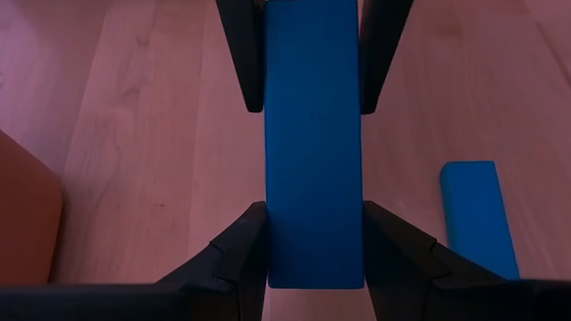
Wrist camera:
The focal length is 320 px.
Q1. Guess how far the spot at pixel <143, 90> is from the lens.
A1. Approx. 239 mm.

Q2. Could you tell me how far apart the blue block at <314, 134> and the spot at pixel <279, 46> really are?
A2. Approx. 29 mm.

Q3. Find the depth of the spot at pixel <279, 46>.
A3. Approx. 98 mm.

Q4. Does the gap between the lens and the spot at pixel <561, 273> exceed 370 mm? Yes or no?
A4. No.

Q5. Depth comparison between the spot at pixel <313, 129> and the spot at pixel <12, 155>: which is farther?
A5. The spot at pixel <12, 155>.

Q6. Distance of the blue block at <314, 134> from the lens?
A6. Approx. 96 mm.

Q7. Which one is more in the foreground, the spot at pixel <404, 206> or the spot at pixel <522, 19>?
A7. The spot at pixel <404, 206>.

